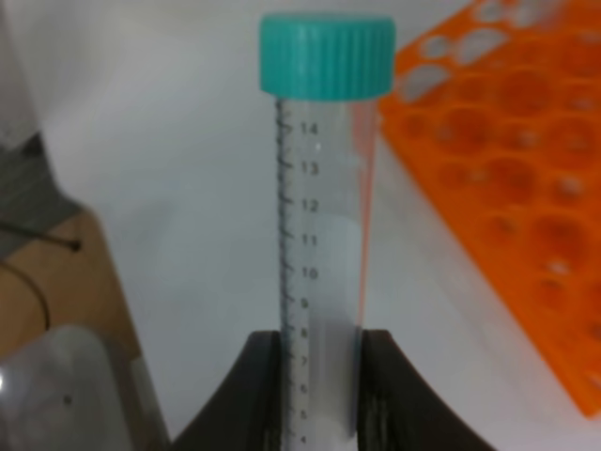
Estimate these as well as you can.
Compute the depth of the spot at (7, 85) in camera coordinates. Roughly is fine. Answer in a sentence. The distance from the camera to the spot at (7, 85) is 169 cm.
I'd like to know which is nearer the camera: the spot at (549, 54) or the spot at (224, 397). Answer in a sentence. For the spot at (549, 54) versus the spot at (224, 397), closer to the camera is the spot at (224, 397).
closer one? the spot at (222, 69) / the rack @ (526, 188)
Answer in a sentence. Checking the spot at (222, 69) against the rack @ (526, 188), the one with less depth is the rack @ (526, 188).
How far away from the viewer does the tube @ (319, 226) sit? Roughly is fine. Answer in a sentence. The tube @ (319, 226) is at a depth of 9 cm.
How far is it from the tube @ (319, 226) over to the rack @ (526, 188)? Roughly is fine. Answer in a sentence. The tube @ (319, 226) and the rack @ (526, 188) sit about 24 cm from each other.
